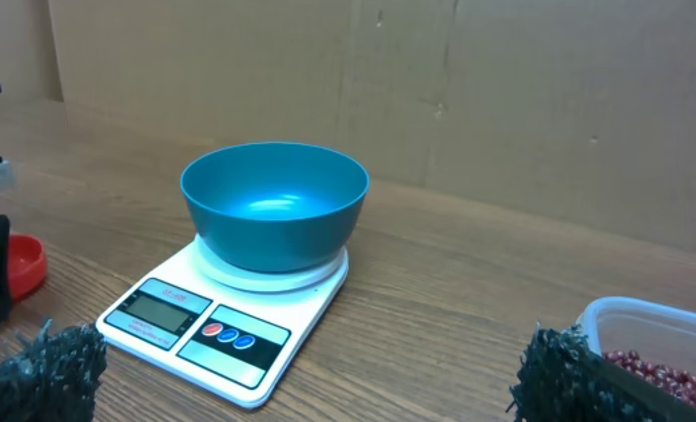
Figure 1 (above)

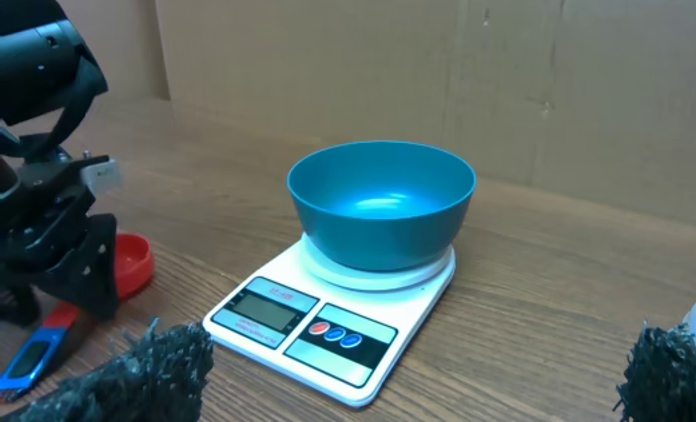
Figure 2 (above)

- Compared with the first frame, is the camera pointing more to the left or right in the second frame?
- Left
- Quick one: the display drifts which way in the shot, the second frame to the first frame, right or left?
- Left
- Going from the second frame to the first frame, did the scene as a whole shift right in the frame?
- No
